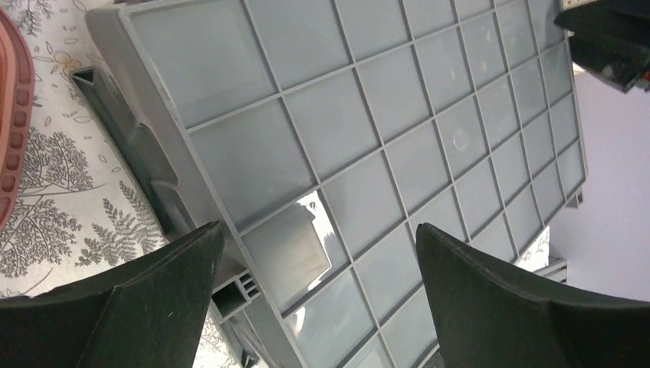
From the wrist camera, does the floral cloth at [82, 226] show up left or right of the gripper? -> Left
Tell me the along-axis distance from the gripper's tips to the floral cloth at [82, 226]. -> 6 centimeters
